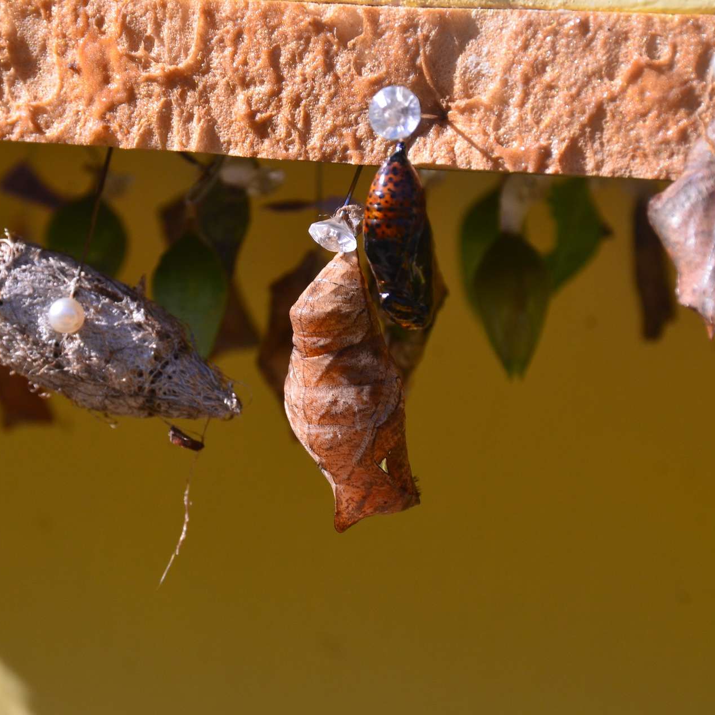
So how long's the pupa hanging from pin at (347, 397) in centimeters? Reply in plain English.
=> Estimated 4.0 cm.
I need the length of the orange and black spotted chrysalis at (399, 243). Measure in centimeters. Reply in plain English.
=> It's about 2.8 cm long.
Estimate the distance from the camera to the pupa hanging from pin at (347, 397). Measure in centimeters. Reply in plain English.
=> That's 22.0 cm.
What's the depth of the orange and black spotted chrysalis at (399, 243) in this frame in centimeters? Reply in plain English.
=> Roughly 21.1 cm from the viewpoint.
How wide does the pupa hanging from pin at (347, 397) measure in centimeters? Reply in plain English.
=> About 1.8 cm, judging by the image.
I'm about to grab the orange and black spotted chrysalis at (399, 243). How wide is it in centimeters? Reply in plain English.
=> Probably around 1.0 cm.
